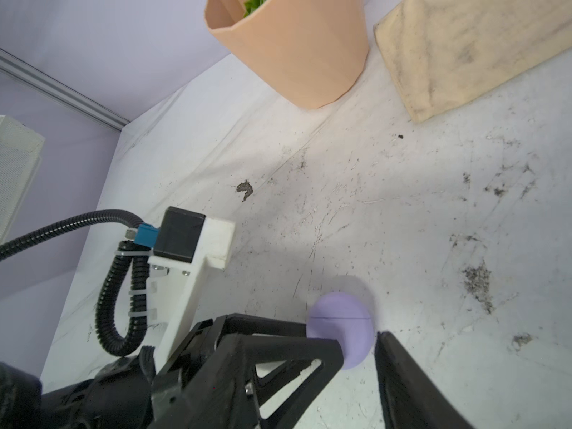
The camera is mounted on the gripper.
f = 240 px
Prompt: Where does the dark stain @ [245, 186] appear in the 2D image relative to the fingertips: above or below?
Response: above

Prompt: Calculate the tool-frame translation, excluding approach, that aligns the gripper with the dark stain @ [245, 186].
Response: 7.6 cm left and 3.1 cm down

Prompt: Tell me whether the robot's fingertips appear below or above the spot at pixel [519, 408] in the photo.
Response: above

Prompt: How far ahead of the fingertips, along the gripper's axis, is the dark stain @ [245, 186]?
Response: 23.0 cm

